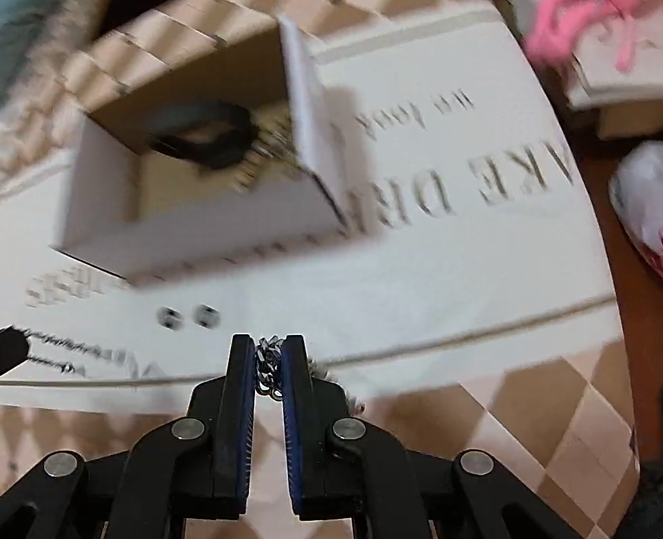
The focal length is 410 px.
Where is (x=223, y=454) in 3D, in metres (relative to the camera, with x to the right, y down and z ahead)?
(-0.019, 0.035, 0.070)

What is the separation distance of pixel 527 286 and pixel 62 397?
344 millimetres

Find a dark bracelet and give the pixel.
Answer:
(203,135)

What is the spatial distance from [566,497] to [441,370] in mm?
108

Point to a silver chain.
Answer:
(268, 353)

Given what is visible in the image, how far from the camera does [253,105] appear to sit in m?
0.291

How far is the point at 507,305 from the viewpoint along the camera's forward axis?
0.702 ft

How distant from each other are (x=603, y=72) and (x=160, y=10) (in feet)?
2.027

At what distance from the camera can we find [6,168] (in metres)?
0.400

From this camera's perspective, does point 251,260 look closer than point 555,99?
Yes

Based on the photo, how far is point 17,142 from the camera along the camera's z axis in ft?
1.335

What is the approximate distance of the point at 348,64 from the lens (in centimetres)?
28.8

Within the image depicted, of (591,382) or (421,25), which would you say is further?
(421,25)

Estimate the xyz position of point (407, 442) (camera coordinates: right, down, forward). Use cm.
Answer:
(4.3, 9.3, 20.8)

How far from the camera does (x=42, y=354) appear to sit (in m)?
0.292

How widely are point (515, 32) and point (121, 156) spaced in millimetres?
757

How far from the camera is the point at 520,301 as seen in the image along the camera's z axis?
0.213 m

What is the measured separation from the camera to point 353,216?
9.97 inches

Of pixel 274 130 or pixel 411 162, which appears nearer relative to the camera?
pixel 411 162

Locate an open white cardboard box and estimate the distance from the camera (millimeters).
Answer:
(109, 215), 278 millimeters
